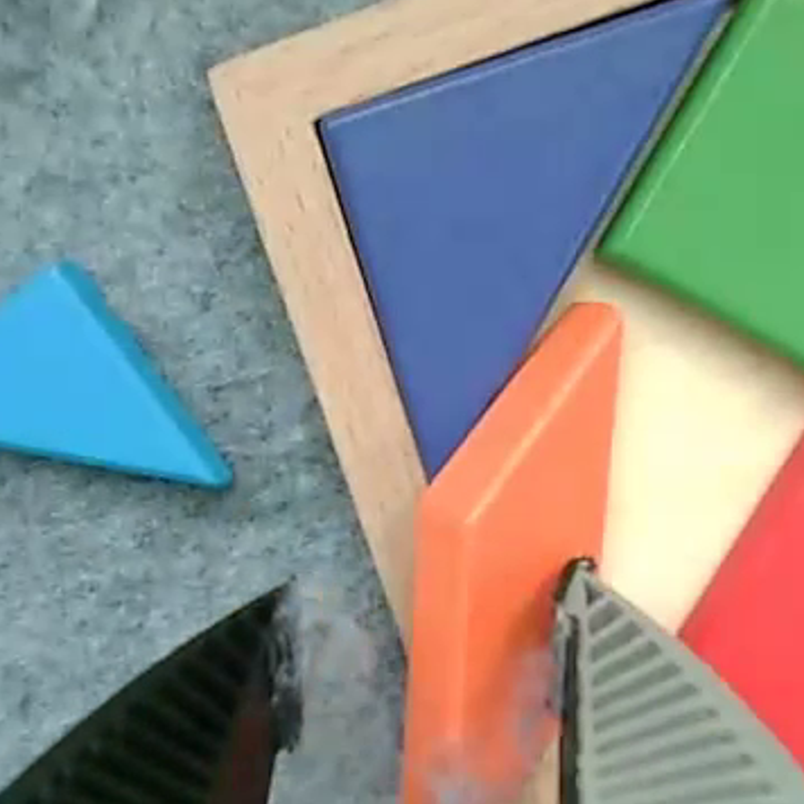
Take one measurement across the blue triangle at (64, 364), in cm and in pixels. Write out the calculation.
True size ≈ 2.4 cm
Opposite edges: (47, 457), (82, 269)
Size in the image = √((82 - 47)² + (457 - 269)²) = 191 px
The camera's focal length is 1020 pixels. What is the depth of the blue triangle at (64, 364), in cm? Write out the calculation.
Distance = focal length × true size / size in the image = 1020 × 2.4 / 191 = 12.8 cm
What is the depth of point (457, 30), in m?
0.116
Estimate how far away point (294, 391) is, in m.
0.136
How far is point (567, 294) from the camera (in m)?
0.129
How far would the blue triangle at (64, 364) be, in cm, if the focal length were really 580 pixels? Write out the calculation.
Distance = focal length × true size / size in the image = 580 × 2.4 / 191 = 7.3 cm
